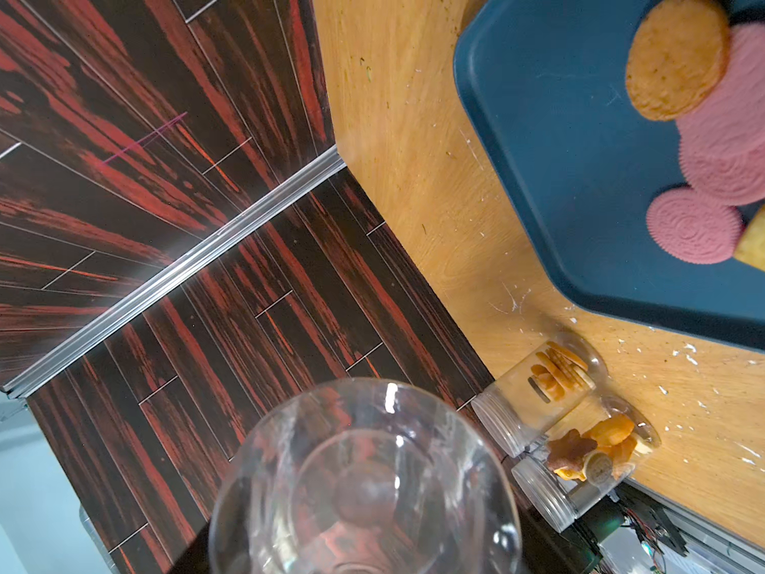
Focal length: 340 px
How far off is the tan round from whoever took this picture?
5.4 inches
Please state the horizontal and vertical adjustment that aligns the gripper's axis with the tan round.
right 5.0 inches; up 4.4 inches
to reach the blue tray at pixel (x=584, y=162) the gripper should move how much each direction in its frame
right 5.5 inches; up 2.6 inches; forward 6.7 inches
How much space is there between your fingertips and the jar at pixel (x=543, y=386)?
12.4 inches
